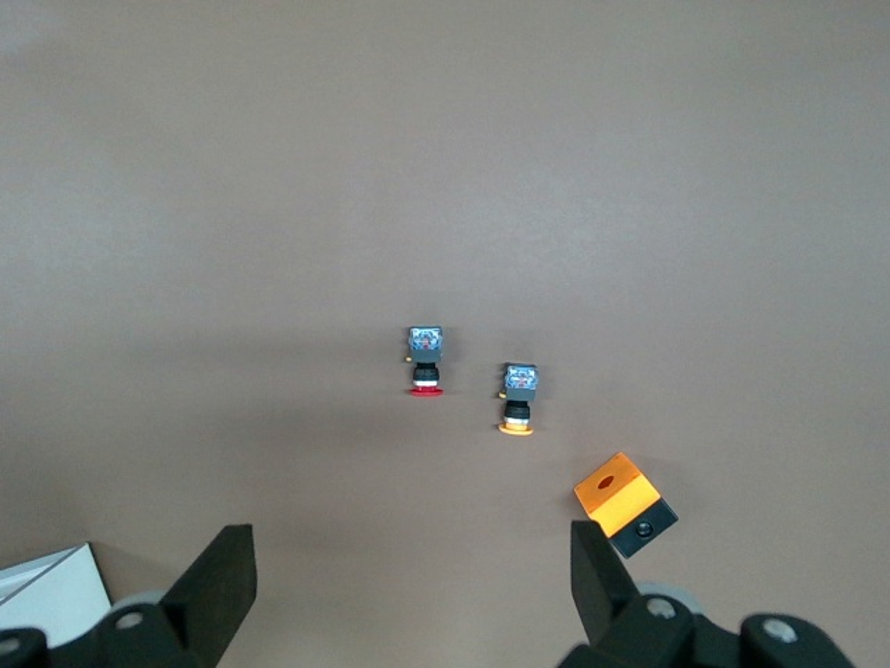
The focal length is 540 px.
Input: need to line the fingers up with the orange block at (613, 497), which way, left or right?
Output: With the gripper as reference, the orange block at (613, 497) sits to the right.
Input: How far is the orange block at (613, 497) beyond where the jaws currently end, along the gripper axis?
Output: Looking down the gripper's axis, the fingertips are behind the orange block at (613, 497) by 37.7 centimetres.
